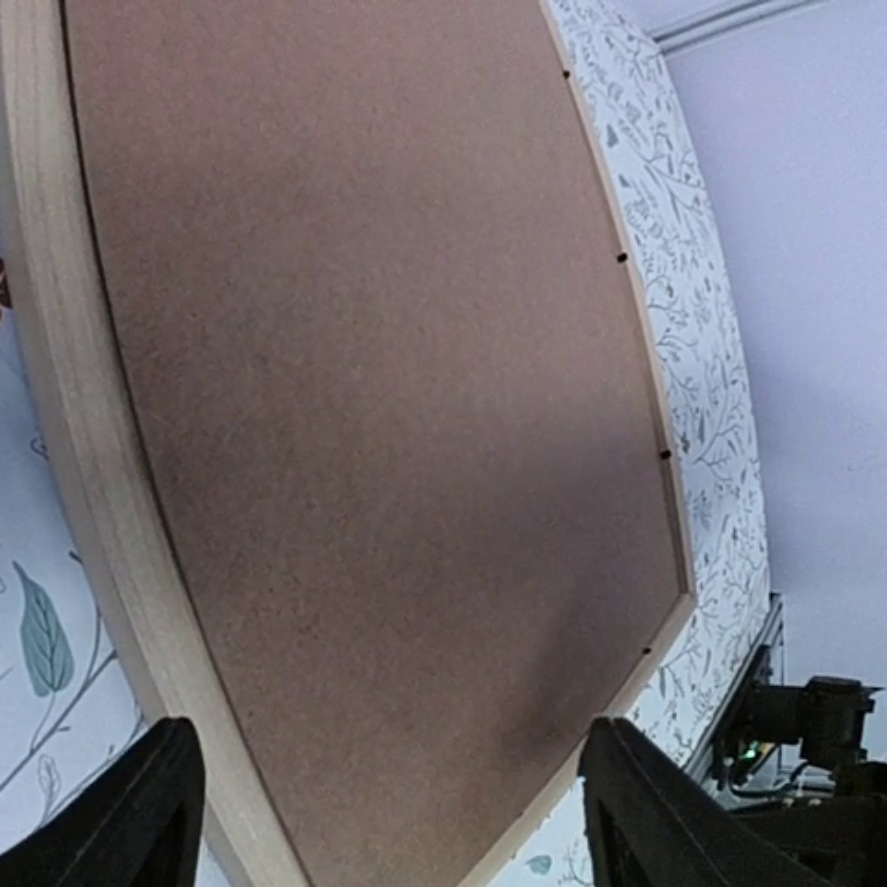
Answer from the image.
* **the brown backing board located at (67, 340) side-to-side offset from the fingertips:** 7 centimeters to the left
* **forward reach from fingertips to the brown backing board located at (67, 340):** 6 centimeters
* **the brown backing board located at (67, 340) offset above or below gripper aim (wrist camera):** 5 centimeters up
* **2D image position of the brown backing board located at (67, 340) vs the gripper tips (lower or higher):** higher
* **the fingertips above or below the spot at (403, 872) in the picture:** above
